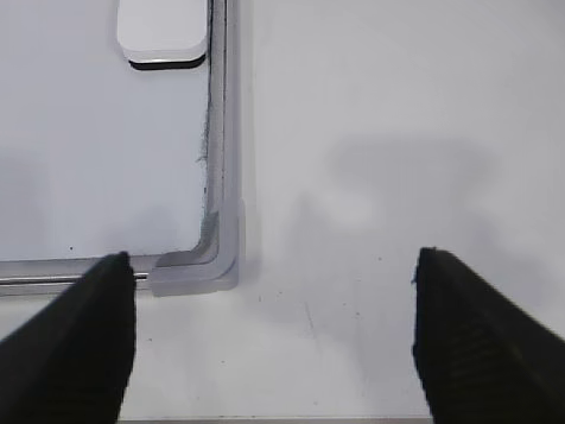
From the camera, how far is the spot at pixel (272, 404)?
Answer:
30.2cm
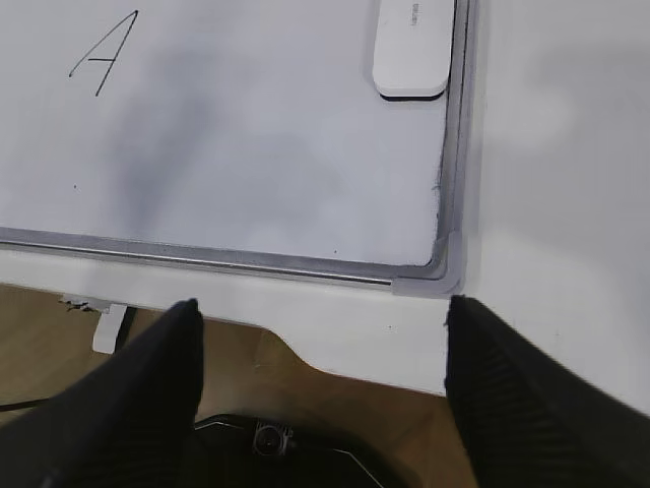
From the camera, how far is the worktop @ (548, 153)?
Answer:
38.6cm
